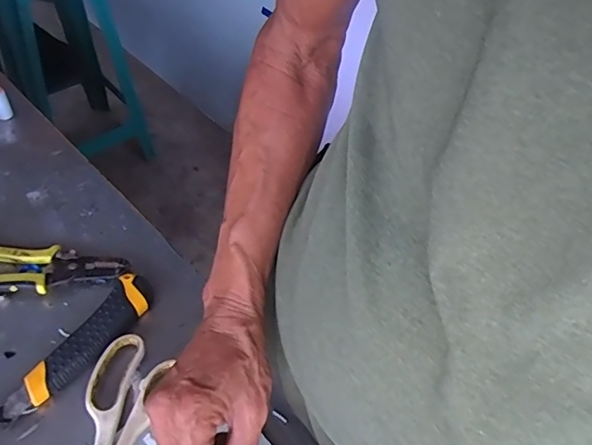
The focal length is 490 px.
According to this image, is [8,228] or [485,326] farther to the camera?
[8,228]

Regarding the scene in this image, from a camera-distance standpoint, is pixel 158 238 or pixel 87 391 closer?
pixel 87 391

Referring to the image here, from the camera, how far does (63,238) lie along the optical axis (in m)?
0.542

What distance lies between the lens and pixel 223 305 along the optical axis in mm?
371

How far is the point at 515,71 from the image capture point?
0.573 ft

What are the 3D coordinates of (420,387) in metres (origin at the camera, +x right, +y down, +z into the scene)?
(0.063, 0.083, 0.261)

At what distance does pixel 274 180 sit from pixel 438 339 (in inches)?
7.38

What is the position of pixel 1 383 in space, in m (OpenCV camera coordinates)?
(-0.257, 0.138, 0.444)

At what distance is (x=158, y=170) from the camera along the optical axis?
1.622m

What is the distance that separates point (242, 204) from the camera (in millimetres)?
387

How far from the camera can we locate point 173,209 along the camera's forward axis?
5.108ft

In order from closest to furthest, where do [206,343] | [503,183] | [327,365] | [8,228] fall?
1. [503,183]
2. [327,365]
3. [206,343]
4. [8,228]

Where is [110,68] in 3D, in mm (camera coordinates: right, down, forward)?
(-649, -542, 1657)

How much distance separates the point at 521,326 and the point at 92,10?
4.739ft

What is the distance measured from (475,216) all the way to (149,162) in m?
1.530

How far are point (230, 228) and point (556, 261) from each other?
0.782 feet

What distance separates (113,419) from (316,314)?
0.230 metres

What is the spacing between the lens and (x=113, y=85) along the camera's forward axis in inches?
68.68

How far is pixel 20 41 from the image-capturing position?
4.151 ft

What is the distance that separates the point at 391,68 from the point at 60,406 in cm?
39.5

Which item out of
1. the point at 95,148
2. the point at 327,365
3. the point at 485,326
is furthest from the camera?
the point at 95,148

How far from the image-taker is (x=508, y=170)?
0.645 ft

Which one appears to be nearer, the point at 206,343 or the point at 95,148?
the point at 206,343
